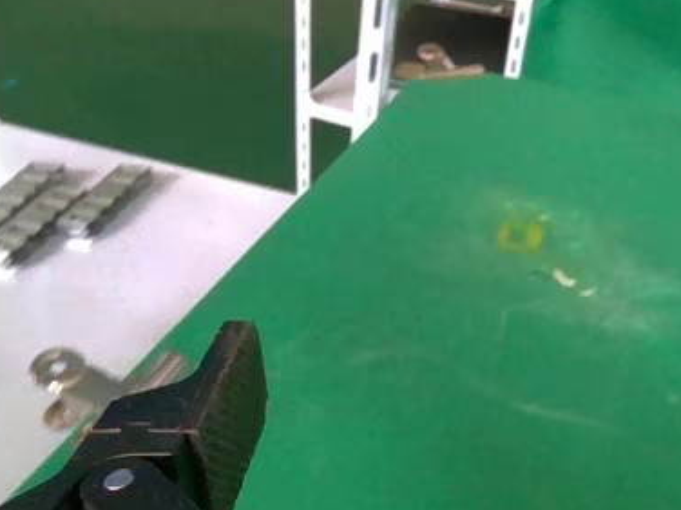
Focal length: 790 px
Input: Could you estimate how far pixel (91, 221) is from the camera, in cm?
Output: 72.6 cm
Input: Does the gap between the lens and pixel (584, 203) exceed 100 cm? Answer yes or no.
Output: No
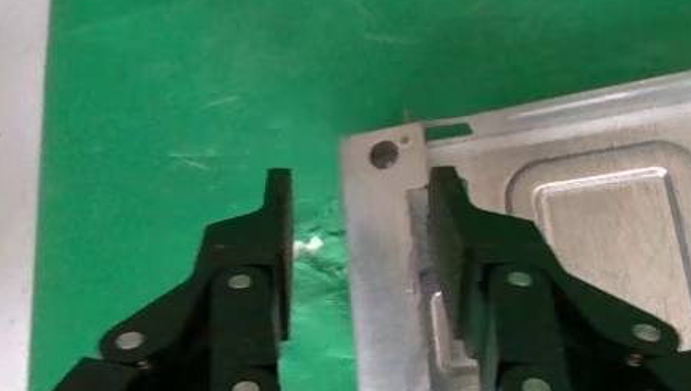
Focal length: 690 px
Input: Could you estimate how far pixel (426, 337) is from the camera, in cm?
Output: 19.0 cm
Input: Does the gap between the lens and pixel (342, 286) exceed 10 cm? Answer yes or no.
Output: Yes
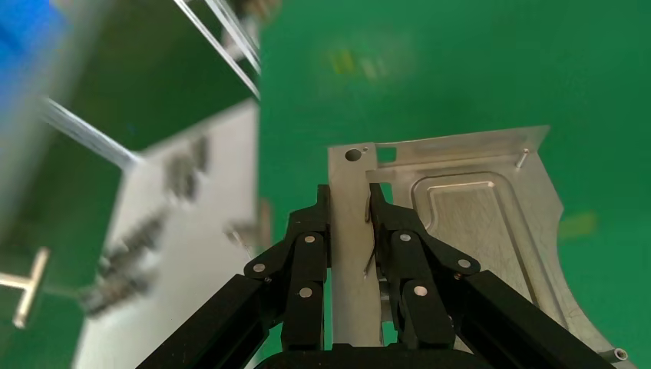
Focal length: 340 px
Input: Could you estimate how far pixel (613, 70) is from the camera, in cm?
Output: 32.9 cm
Input: Does the gap between the lens and pixel (600, 127) exceed 20 cm? Answer yes or no.
Output: Yes
